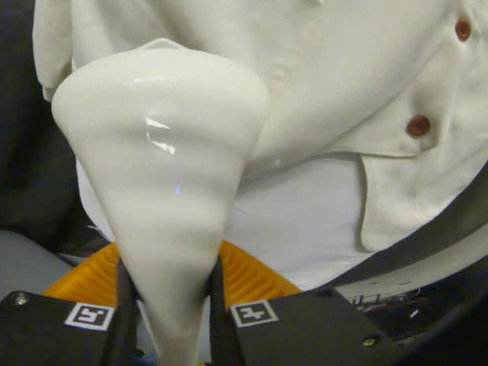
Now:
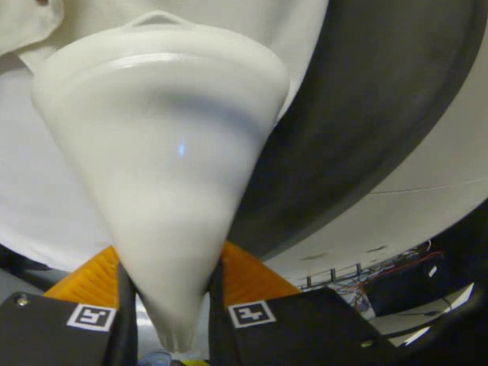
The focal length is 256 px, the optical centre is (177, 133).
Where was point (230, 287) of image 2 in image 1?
on the gripper
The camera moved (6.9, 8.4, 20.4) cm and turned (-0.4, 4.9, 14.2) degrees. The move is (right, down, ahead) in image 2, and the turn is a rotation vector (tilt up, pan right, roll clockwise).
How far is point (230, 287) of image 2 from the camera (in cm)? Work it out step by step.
Same point in image 1: it moves with the camera, so can't triangulate
Depth: about 8.2 cm
